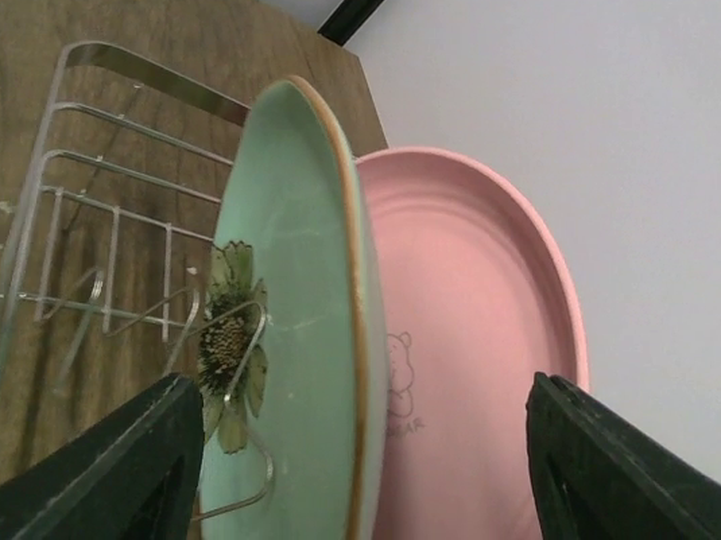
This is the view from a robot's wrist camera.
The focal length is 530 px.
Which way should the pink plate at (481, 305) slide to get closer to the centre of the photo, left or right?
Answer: left
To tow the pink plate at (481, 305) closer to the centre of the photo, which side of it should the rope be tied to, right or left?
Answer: left
